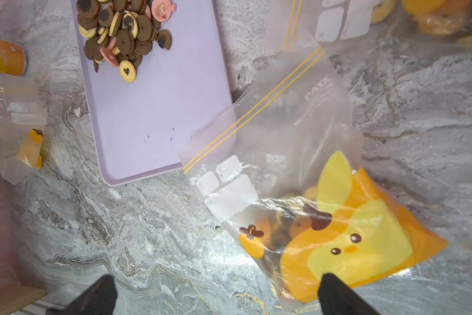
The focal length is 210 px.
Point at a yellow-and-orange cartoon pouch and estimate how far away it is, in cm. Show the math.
Position in the image: (358, 237)
Edge pixels: (302, 301), (390, 198)
Apparent size = √((390 − 302)² + (301 − 198)²) = 135 px
Actual size ≈ 11.6 cm
Distance from the camera = focal length × actual size ÷ apparent size = 210 × 11.6 ÷ 135 = 18.0 cm
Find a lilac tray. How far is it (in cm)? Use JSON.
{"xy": [146, 114], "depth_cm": 33.2}
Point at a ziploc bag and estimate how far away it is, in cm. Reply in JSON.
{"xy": [273, 170], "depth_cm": 20.7}
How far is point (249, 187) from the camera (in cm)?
21.4
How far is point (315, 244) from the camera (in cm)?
18.2
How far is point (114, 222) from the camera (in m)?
0.389
